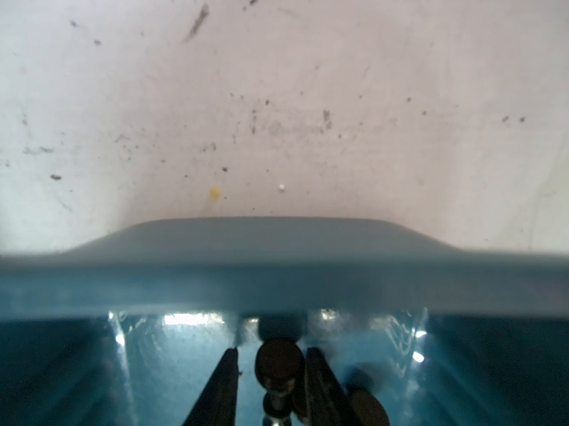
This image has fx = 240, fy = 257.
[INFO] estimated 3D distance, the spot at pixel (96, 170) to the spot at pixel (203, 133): 4cm.
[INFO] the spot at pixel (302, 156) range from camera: 9cm.
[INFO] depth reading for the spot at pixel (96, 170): 8cm.
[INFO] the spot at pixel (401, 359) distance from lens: 10cm.
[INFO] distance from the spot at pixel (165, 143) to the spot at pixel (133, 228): 3cm.
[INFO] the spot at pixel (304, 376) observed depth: 9cm.
